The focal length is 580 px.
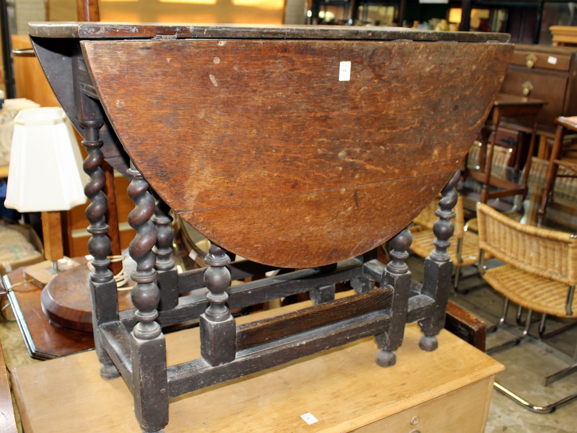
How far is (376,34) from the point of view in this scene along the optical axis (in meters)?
1.25

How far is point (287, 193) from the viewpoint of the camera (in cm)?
127

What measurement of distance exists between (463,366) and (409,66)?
2.75ft

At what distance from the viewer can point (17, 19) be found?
12.3ft

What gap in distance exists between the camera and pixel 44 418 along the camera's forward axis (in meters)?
1.34

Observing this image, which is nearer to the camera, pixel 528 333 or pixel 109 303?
pixel 109 303

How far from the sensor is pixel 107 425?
133 cm

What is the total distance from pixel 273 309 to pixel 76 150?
0.80 meters

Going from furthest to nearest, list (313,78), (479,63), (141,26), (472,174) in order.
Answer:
(472,174) → (479,63) → (313,78) → (141,26)

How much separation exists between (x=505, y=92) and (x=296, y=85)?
3.92m

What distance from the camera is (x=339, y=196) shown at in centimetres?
135

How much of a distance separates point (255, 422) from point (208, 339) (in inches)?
9.4

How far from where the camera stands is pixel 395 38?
4.23ft

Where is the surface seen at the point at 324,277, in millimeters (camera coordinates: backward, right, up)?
(-1779, 110, -186)

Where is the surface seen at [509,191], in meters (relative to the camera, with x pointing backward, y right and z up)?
(-3.75, 1.43, 0.16)

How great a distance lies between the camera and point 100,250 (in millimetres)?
1462

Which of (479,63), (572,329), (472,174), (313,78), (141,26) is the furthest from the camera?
(472,174)

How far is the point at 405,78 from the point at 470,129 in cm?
31

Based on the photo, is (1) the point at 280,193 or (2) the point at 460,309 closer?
(1) the point at 280,193

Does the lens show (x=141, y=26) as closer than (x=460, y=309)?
Yes

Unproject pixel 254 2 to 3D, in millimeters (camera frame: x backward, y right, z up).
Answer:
(-1960, -116, 728)

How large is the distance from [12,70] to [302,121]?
3.19 meters

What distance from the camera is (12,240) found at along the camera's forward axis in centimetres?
266
